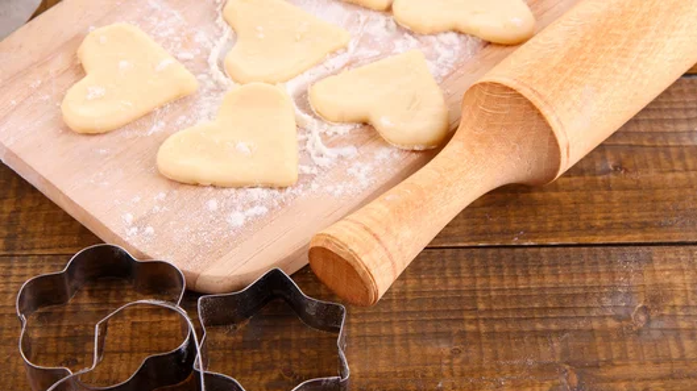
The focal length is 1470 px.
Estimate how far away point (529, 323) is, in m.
0.537
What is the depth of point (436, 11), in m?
0.607
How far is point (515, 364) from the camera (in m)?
0.526
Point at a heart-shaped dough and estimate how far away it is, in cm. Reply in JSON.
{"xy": [237, 142], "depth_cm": 55.8}
